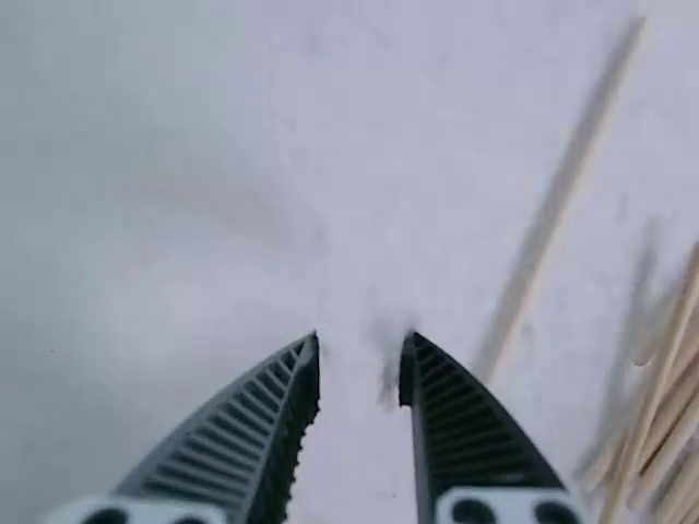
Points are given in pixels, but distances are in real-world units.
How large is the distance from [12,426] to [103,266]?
8.0cm

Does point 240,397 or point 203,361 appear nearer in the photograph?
point 240,397

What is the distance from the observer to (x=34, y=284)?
0.18m

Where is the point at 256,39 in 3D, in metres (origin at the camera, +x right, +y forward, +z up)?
(-0.030, 0.161, 0.072)

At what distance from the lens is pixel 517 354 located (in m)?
0.18

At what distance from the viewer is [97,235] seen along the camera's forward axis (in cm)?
17.7

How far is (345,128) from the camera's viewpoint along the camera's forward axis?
0.545 feet

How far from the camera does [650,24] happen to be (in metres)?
0.16

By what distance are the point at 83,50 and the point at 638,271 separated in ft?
0.67

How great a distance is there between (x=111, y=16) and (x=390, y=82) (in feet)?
0.30

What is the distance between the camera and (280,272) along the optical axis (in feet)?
0.58

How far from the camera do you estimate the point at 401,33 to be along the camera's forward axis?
0.16 meters

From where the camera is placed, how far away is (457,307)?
180 mm

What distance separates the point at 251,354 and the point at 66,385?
74mm

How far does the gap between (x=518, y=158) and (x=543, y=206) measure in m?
0.02

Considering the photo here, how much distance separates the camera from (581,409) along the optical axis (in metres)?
0.19

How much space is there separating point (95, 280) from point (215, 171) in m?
0.06

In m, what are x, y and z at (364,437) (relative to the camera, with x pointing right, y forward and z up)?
(0.006, 0.195, -0.069)

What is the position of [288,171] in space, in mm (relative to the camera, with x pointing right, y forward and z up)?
(-21, 170, 31)

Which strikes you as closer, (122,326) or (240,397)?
(240,397)

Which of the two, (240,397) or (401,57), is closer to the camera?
(240,397)
